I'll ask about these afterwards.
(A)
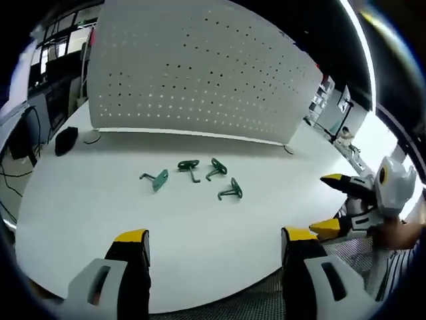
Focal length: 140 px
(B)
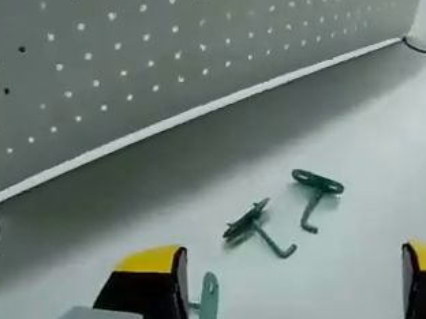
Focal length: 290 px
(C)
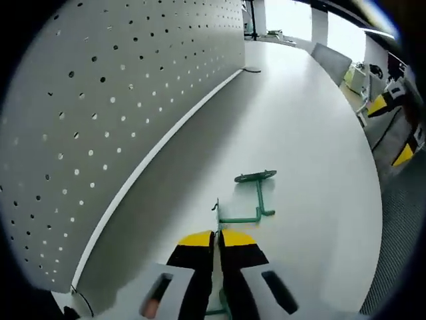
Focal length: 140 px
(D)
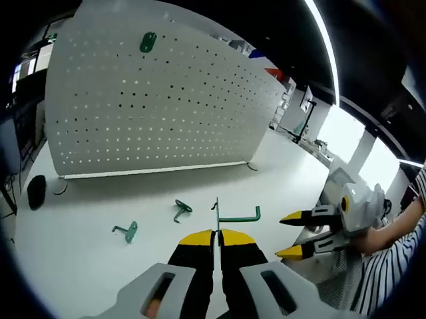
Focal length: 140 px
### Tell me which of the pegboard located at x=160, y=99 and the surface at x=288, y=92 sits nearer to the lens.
the pegboard located at x=160, y=99

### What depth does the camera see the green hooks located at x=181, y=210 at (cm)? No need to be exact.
29 cm

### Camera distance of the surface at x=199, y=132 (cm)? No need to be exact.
38 cm

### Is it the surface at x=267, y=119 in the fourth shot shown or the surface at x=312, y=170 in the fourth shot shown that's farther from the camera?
the surface at x=312, y=170 in the fourth shot shown

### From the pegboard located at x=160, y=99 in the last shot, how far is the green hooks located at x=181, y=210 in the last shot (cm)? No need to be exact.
24 cm

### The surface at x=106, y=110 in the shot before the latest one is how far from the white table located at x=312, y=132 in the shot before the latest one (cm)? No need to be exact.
28 cm

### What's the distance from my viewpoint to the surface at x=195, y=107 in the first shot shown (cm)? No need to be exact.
33 cm

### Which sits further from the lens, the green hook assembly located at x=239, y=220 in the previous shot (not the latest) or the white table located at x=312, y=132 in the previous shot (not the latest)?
the white table

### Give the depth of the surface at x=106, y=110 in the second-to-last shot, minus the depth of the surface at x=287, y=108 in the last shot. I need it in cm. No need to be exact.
-414 cm

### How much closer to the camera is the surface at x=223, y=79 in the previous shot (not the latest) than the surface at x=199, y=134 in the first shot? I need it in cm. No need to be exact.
10 cm

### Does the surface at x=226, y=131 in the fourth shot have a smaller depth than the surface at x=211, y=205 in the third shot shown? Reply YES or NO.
NO

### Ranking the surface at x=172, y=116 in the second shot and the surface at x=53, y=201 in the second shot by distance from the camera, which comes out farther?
the surface at x=172, y=116 in the second shot

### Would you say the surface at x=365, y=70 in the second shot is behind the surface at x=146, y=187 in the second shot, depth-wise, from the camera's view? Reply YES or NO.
YES

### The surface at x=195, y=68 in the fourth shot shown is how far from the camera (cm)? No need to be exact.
26 cm

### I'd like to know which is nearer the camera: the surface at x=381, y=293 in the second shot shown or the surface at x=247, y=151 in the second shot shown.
the surface at x=381, y=293 in the second shot shown

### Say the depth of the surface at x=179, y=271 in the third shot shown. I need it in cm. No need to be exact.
5 cm

